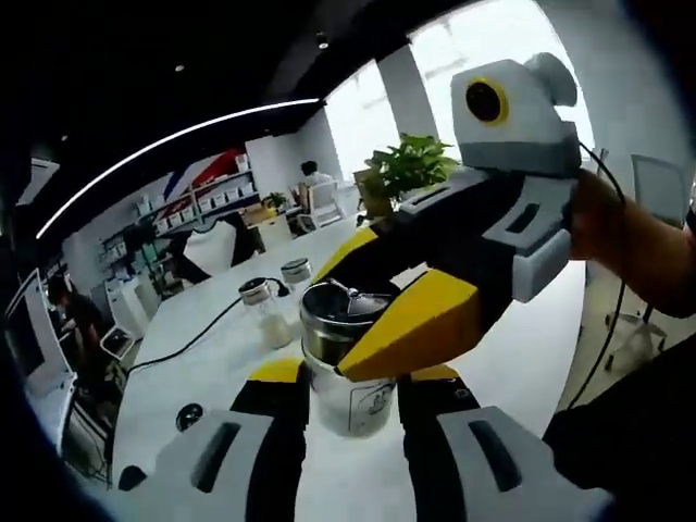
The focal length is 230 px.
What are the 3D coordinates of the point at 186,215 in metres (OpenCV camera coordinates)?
(-3.618, -0.937, 3.869)

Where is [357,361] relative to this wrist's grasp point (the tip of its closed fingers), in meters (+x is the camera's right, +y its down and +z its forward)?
(0.003, -0.019, -0.059)

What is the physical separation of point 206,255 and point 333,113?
384.7 cm

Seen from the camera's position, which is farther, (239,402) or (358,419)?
(358,419)

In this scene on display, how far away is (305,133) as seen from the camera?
4697 mm

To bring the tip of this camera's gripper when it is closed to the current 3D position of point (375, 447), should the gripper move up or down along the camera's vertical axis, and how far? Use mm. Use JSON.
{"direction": "down", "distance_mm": 146}

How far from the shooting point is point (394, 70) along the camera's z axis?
2188mm

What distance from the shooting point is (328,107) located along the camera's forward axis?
3695 mm

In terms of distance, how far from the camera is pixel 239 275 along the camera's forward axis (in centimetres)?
86.7

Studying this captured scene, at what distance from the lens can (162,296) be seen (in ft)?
9.751

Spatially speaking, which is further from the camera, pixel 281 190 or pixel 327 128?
pixel 281 190

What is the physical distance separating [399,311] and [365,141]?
3852 mm

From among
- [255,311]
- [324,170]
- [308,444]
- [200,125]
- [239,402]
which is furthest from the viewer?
[324,170]

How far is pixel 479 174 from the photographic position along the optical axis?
0.122 metres

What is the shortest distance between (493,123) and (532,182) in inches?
1.47

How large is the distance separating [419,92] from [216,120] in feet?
9.799

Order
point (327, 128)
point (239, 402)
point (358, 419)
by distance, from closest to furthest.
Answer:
point (239, 402) < point (358, 419) < point (327, 128)

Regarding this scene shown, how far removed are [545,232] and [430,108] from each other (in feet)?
9.416

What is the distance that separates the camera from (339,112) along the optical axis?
354.1 cm

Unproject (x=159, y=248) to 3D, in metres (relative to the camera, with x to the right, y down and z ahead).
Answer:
(-4.247, -0.240, 3.605)

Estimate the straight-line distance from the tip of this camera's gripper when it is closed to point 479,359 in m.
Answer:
0.220

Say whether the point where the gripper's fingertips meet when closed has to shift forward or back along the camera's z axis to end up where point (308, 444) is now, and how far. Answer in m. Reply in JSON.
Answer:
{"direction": "forward", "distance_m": 0.070}

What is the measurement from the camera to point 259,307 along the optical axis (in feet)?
1.140

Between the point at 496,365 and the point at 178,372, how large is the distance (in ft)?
1.907

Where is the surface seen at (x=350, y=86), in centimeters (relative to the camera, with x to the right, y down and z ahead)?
(-7.5, -287.0, 300.5)

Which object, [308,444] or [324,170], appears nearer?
[308,444]

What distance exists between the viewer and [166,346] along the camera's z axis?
0.444 m
